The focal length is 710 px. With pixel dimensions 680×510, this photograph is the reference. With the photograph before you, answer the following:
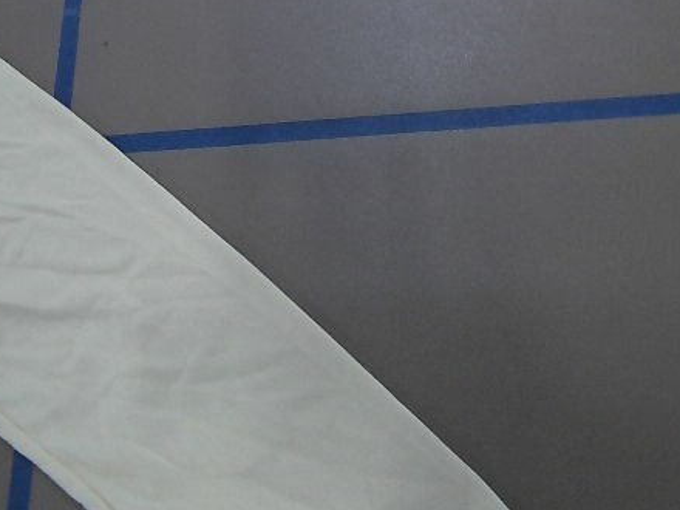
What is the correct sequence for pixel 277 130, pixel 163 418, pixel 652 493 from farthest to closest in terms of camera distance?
pixel 277 130 > pixel 163 418 > pixel 652 493

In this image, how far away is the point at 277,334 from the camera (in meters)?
0.312

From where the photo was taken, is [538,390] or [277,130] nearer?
[538,390]

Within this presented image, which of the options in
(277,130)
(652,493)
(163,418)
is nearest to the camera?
(652,493)

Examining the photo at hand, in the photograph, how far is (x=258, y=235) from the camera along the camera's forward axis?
32.5 centimetres

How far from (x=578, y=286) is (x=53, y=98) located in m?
0.266

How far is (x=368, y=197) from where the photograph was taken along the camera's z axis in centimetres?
32.5

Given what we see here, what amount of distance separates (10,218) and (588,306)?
267 mm

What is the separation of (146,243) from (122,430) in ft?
0.273

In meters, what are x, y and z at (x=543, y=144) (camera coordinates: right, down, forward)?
(0.091, -0.050, 0.324)

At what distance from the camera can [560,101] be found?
12.91 inches

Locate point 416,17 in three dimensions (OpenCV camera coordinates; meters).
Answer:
(0.037, -0.116, 0.344)

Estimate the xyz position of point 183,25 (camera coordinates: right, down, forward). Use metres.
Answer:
(-0.080, -0.117, 0.355)

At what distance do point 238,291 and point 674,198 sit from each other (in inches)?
7.57

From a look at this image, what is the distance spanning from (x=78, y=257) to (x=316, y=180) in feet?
0.384

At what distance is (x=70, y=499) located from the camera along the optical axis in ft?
0.996

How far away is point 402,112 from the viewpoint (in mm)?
333

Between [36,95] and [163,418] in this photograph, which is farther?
[36,95]

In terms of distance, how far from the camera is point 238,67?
1.137 ft

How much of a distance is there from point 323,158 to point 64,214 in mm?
127

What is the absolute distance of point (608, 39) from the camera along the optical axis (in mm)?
333

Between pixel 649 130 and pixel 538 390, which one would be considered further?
pixel 649 130

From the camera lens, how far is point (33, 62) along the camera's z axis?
14.10 inches
